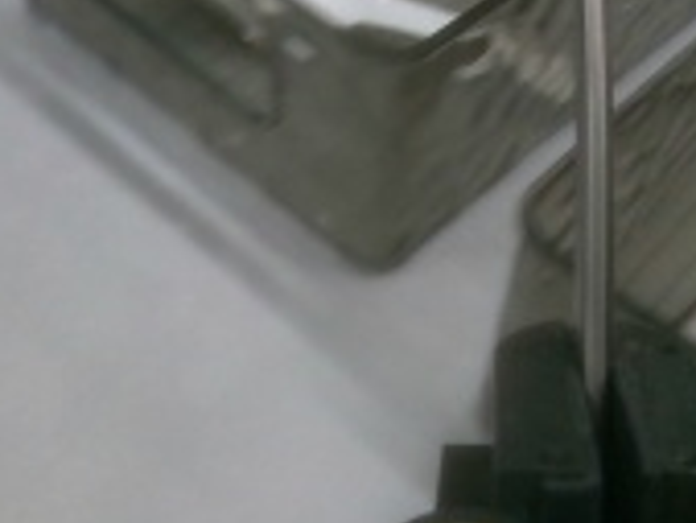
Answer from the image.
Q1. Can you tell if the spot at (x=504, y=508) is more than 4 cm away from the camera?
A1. yep

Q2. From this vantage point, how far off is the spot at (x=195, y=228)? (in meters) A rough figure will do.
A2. I'd say 0.25 m.

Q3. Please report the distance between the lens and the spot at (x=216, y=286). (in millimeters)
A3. It's roughly 242 mm from the lens.

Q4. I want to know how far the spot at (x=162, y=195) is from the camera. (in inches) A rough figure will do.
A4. About 10 in.

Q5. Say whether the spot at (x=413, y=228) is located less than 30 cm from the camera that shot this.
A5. yep

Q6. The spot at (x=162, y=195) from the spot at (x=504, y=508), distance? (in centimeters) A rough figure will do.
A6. My estimate is 20 cm.

